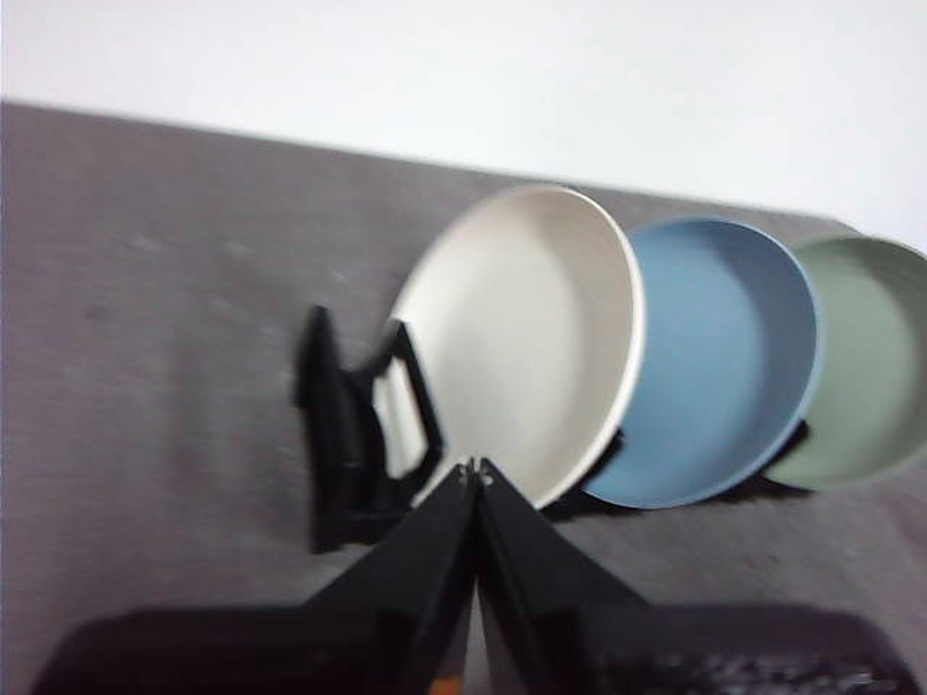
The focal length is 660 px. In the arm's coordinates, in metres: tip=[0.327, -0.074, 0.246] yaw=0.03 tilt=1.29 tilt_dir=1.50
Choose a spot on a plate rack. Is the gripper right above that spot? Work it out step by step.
Plate rack: pixel (349, 436)
Where the gripper would land: below the image
Offset right in the image ≈ -0.019 m
Offset up in the image ≈ 0.150 m
Image right, in the arm's axes = (cos(yaw), sin(yaw)) = (cos(0.03), sin(0.03)) = (1.000, 0.030)
Image up, in the arm's axes = (-sin(yaw), cos(yaw)) = (-0.030, 1.000)
Move = offset right × image right + offset up × image up = -0.019 × (1.000, 0.030) + 0.150 × (-0.030, 1.000) = (-0.024, 0.149) m
New position = tip + move = (0.327, -0.074) + (-0.024, 0.149) = (0.303, 0.075) m
Distance to move = √((-0.024)² + 0.149²) = 0.151 m
Lined up (within 0.02 m)? 0.151 ≥ 0.02, so no
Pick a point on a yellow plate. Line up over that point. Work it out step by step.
Yellow plate: pixel (525, 343)
Where the gripper would land: below the image
Offset right in the image ≈ 0.072 m
Offset up in the image ≈ 0.229 m
Image right, in the arm's axes = (cos(yaw), sin(yaw)) = (cos(0.03), sin(0.03)) = (1.000, 0.030)
Image up, in the arm's axes = (-sin(yaw), cos(yaw)) = (-0.030, 1.000)
Move = offset right × image right + offset up × image up = 0.072 × (1.000, 0.030) + 0.229 × (-0.030, 1.000) = (0.065, 0.231) m
New position = tip + move = (0.327, -0.074) + (0.065, 0.231) = (0.392, 0.157) m
Distance to move = √(0.065² + 0.231²) = 0.240 m
Lined up already (within 0.02 m)? 0.240 ≥ 0.02, so no
